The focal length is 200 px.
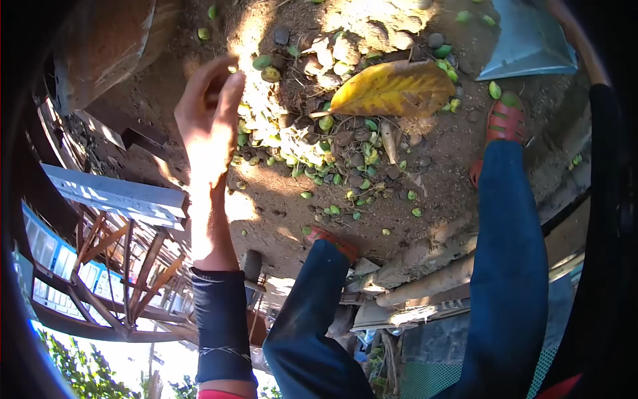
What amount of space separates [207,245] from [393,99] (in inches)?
12.58

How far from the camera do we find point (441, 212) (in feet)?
1.71

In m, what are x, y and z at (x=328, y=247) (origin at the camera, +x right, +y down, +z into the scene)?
(0.026, 0.160, 0.697)

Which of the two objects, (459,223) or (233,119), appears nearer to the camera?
(233,119)

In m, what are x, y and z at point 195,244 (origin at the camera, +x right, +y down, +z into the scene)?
(-0.163, 0.056, 0.225)

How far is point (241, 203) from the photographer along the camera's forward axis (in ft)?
2.49

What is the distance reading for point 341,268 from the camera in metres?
0.68

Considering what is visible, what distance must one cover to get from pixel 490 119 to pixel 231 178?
739mm

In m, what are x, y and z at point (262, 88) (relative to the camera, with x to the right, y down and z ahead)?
(-0.093, -0.179, 0.279)

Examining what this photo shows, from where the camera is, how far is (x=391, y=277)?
2.595 ft

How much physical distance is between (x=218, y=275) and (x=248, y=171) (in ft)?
1.40

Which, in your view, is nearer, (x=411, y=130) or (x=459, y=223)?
(x=411, y=130)

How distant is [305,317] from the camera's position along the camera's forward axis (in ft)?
1.46

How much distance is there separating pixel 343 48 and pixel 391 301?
3.339 feet

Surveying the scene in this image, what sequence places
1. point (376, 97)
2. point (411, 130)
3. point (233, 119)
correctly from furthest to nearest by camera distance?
point (411, 130), point (376, 97), point (233, 119)

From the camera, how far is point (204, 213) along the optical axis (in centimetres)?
21.1

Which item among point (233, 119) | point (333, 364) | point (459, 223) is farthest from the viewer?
point (459, 223)

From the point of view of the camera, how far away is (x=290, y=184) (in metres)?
0.60

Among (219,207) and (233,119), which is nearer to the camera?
(233,119)

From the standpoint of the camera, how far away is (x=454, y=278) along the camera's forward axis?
0.53 meters

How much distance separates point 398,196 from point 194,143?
1.613ft

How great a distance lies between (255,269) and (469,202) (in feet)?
3.27

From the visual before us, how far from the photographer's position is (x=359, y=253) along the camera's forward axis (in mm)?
841
